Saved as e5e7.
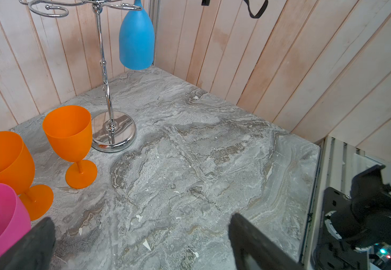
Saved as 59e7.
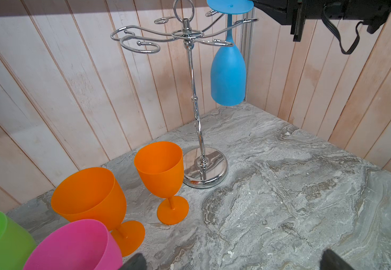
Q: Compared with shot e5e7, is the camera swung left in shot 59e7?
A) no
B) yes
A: B
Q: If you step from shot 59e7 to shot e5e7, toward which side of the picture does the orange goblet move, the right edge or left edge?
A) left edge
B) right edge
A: A
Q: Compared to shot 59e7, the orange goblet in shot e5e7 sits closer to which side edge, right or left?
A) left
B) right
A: A
